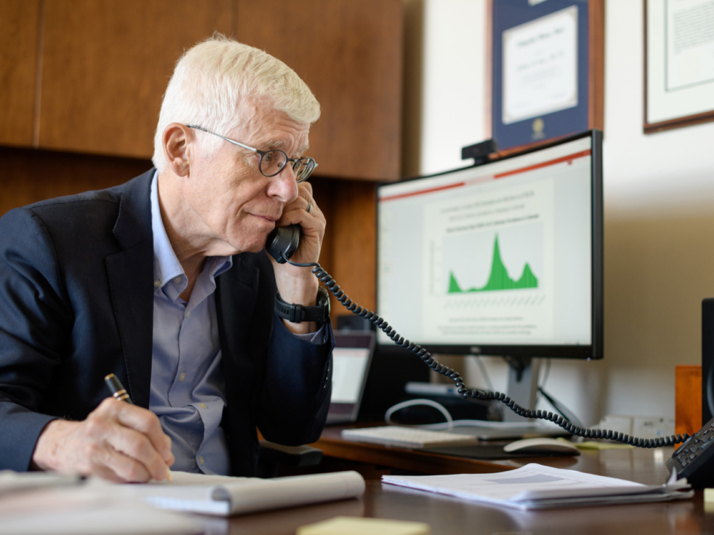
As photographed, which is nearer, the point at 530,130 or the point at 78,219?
the point at 78,219

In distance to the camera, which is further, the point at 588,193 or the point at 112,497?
the point at 588,193

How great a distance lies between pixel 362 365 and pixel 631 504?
1.15 m

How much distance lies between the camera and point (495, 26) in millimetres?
2041

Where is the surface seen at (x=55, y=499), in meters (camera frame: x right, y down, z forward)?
(-0.19, 0.15, 0.46)

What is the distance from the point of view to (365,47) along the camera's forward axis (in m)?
2.28

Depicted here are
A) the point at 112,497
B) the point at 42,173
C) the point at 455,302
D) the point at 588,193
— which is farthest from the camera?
the point at 42,173

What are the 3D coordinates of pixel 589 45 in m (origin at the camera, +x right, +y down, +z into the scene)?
(0.57, -0.54, 1.74)

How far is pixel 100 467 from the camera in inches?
29.8

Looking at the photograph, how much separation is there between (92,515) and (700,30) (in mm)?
1523

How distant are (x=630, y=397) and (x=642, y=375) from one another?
0.06m

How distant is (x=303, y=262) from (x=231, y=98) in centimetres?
34

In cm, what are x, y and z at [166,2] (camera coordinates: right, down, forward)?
(-55, -76, 204)

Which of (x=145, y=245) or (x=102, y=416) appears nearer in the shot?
(x=102, y=416)

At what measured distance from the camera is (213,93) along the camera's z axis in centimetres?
120

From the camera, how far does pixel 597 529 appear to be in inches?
26.4

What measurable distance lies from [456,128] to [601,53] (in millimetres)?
549

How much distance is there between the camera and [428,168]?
229cm

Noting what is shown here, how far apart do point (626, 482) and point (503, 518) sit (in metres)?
0.25

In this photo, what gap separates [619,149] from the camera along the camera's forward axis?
1.68 metres

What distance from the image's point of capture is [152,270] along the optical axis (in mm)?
1194

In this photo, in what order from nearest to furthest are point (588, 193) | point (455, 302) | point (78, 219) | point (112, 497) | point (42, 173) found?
1. point (112, 497)
2. point (78, 219)
3. point (588, 193)
4. point (455, 302)
5. point (42, 173)

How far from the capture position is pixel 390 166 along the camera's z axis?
231 centimetres
